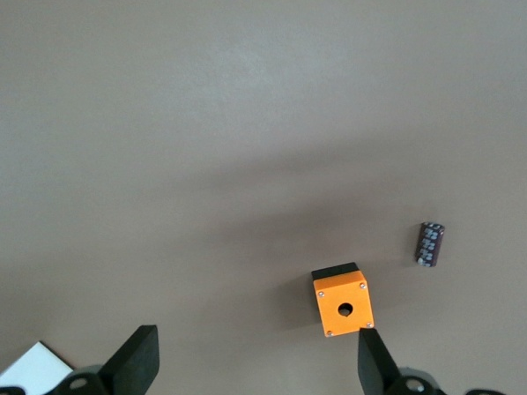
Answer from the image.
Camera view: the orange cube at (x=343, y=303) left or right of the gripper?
Right.

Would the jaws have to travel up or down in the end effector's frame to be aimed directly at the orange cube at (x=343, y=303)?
Down.

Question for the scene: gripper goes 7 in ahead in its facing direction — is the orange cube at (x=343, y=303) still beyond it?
Yes.

